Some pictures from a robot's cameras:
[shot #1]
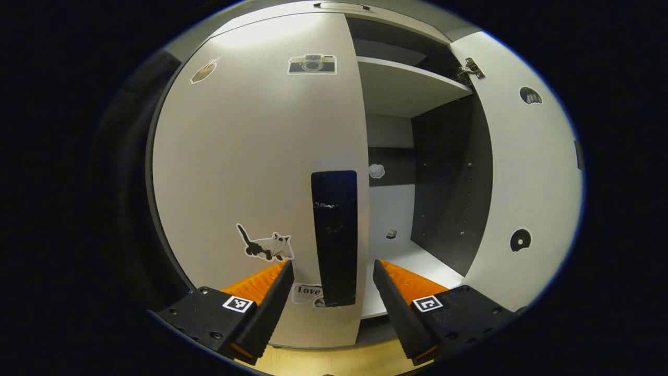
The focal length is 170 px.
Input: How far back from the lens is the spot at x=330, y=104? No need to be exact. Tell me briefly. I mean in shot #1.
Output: Somewhere near 13 centimetres.
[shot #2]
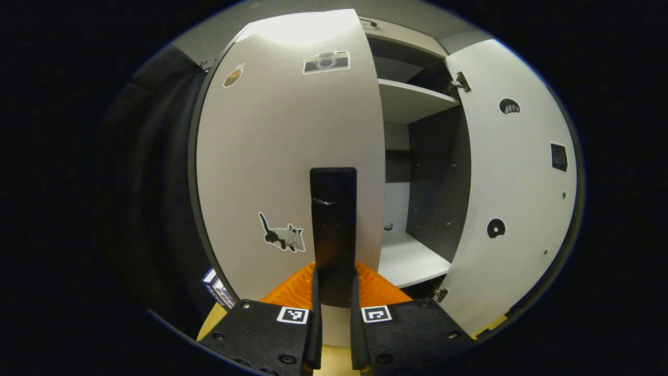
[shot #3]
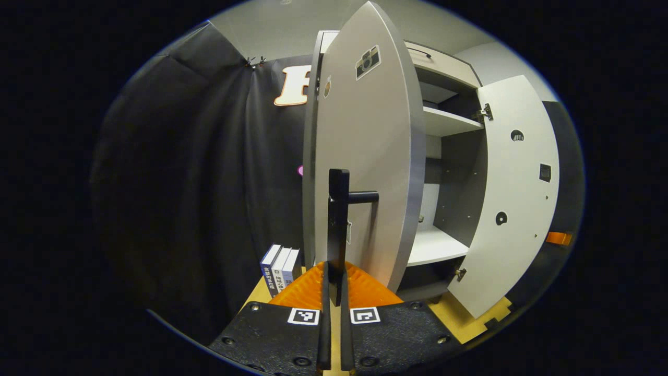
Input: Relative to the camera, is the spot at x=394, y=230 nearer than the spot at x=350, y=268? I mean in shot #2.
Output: no
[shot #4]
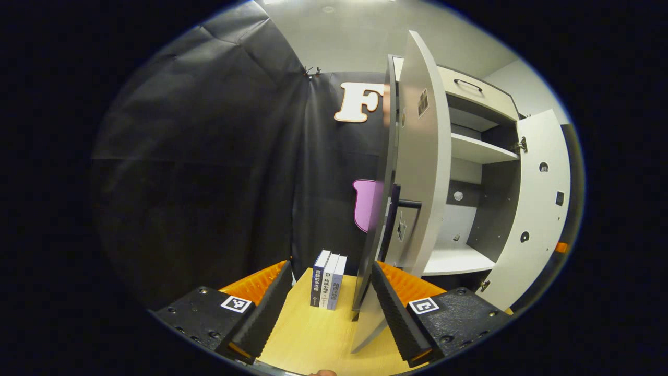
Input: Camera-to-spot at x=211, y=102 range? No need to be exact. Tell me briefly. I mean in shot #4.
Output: Approximately 33 centimetres.
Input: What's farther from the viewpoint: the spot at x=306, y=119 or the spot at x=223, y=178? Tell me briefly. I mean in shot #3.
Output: I think the spot at x=223, y=178.
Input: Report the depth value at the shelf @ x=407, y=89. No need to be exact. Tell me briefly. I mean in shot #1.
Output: Somewhere near 23 centimetres.
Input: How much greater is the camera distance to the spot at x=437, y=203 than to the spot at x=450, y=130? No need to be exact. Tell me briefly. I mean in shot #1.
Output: I'd say 8 centimetres.
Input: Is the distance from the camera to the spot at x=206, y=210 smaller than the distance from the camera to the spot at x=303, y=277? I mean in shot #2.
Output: no
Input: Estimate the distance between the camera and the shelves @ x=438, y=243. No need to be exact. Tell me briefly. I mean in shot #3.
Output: I'd say 45 centimetres.
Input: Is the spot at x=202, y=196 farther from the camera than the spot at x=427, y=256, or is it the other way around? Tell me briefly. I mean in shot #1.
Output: The farther one is the spot at x=427, y=256.
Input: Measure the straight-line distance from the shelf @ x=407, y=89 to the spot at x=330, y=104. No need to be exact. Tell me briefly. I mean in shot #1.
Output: Somewhere around 22 centimetres.
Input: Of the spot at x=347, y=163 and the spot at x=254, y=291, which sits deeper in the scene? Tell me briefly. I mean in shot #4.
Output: The spot at x=347, y=163 is the more distant one.
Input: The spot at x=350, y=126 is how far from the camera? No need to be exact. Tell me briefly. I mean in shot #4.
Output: Close to 79 centimetres.
